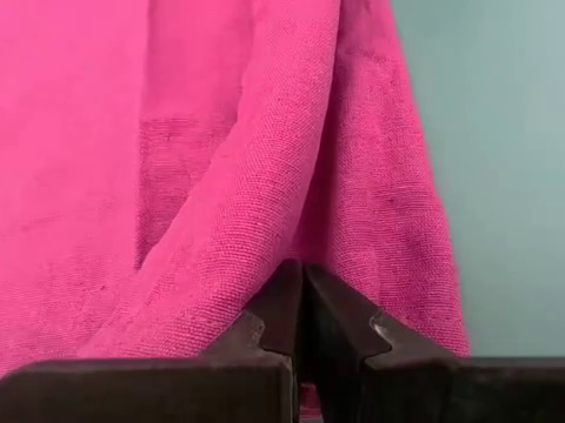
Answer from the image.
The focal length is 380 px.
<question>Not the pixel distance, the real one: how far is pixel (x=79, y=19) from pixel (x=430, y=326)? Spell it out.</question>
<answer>Eight inches.</answer>
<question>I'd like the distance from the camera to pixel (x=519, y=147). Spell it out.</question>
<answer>Five inches.</answer>
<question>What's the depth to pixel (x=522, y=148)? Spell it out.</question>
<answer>Five inches.</answer>
